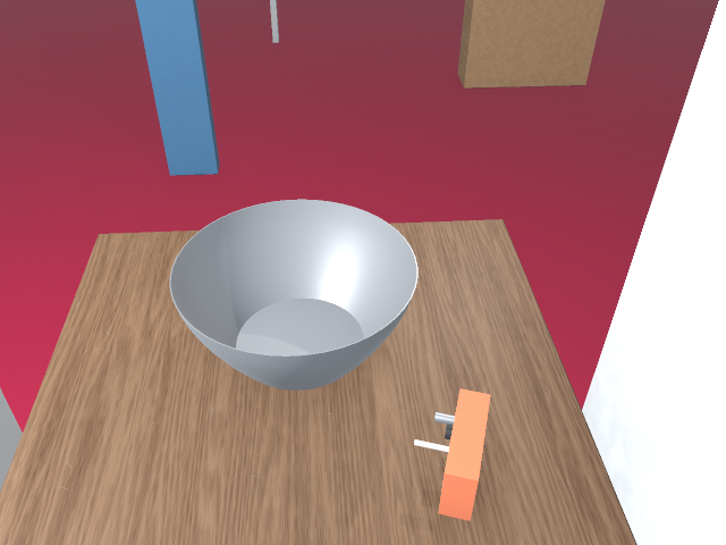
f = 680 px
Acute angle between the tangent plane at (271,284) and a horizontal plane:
57 degrees
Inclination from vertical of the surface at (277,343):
90 degrees
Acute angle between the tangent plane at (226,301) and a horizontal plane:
58 degrees
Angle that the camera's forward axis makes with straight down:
51 degrees
